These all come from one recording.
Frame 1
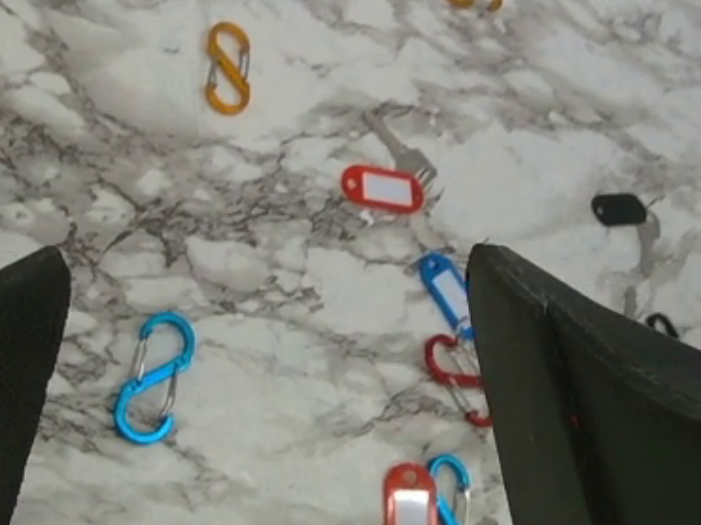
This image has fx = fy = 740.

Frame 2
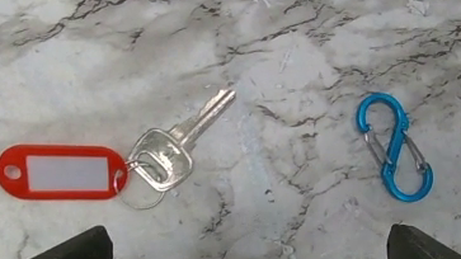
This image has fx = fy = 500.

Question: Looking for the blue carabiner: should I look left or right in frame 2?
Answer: right

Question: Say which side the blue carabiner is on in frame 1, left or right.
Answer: left

